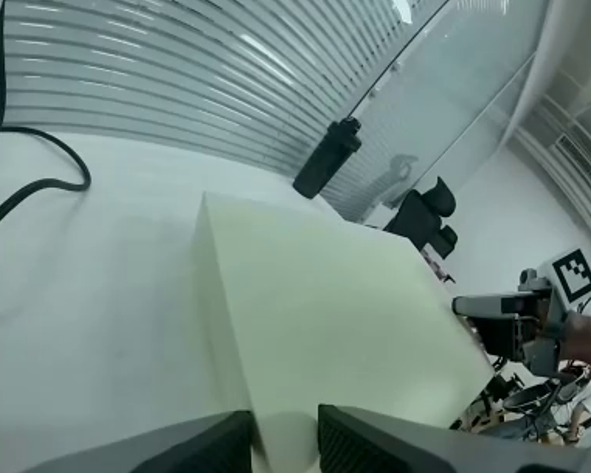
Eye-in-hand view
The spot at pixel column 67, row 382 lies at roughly 8.0 cm from the camera.
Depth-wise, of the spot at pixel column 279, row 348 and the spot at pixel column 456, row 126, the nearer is the spot at pixel column 279, row 348.
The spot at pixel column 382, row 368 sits 13.3 cm from the camera.
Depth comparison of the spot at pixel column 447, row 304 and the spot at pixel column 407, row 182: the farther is the spot at pixel column 407, row 182.
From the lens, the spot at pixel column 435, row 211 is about 147.1 cm away.
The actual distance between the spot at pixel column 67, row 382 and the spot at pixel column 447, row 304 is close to 37.0 cm.
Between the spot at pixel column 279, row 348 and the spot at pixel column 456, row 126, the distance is 161.4 cm.
